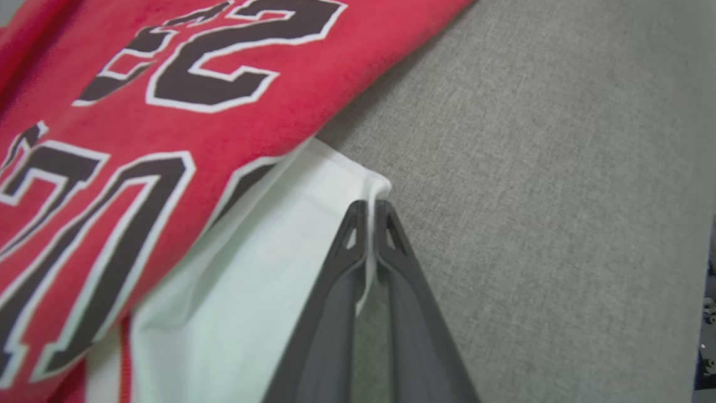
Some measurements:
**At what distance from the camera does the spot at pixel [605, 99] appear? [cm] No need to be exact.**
14

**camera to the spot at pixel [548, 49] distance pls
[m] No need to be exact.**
0.15

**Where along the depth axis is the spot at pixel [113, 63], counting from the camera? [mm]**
115

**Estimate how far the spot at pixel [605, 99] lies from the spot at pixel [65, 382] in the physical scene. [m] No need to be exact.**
0.23

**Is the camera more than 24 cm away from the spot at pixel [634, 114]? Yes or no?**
No.

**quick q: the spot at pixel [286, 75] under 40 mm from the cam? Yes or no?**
No.

